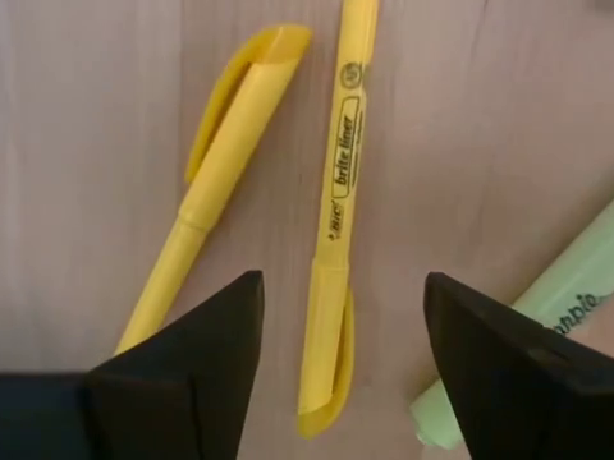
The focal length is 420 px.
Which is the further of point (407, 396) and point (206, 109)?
point (407, 396)

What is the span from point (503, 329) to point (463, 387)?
0.018m

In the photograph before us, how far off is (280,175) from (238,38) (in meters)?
0.040

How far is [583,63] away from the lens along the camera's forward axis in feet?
0.383

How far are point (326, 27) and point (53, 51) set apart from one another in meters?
0.078

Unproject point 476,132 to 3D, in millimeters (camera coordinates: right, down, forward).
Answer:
(50, -29, 123)

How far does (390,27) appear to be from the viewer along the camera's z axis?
11.5cm

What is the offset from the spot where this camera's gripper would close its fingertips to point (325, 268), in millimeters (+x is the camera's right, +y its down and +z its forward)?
(-5, -6, 19)

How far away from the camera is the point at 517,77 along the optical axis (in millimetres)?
118

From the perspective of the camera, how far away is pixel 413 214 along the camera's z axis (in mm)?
130

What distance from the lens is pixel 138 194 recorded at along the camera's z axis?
0.130 meters

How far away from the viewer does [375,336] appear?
142mm

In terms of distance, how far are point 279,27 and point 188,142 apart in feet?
0.138

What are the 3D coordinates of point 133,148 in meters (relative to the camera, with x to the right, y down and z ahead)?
(-0.052, -0.025, 0.126)

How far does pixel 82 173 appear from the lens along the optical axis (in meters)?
0.128

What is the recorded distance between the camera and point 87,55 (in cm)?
11.9

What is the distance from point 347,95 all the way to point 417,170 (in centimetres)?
3.2

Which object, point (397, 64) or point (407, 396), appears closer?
point (397, 64)

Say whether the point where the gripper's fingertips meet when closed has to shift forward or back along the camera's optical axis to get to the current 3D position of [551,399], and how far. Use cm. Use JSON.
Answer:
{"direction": "back", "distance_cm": 5.0}

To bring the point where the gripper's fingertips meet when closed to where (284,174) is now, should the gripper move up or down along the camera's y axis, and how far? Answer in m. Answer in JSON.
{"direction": "up", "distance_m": 0.035}

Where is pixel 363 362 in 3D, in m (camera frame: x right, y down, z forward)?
(0.020, 0.046, 0.145)

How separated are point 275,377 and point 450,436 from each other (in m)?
0.061

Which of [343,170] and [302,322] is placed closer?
[343,170]

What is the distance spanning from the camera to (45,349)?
14.6 centimetres

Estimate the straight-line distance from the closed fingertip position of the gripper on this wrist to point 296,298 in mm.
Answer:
33
